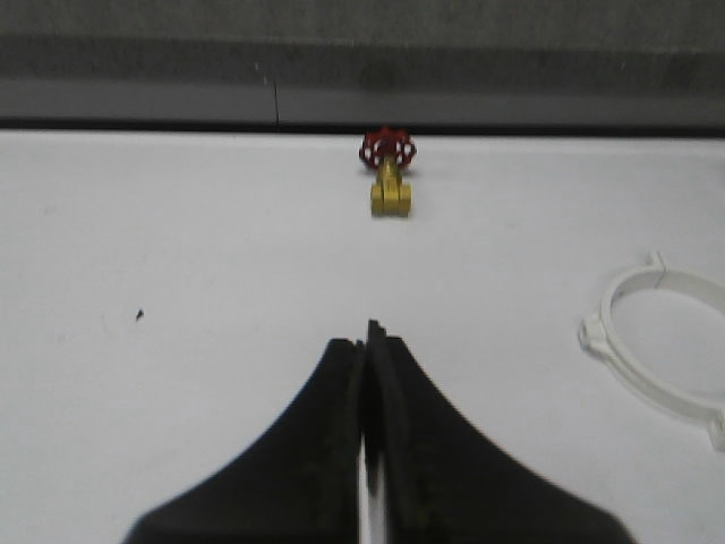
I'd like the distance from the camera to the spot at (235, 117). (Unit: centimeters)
56
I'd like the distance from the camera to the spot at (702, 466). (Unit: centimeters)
33
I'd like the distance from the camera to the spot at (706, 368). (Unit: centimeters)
38
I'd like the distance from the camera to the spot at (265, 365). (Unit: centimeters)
38
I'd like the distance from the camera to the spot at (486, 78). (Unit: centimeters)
53
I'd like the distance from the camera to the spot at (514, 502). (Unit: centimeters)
6
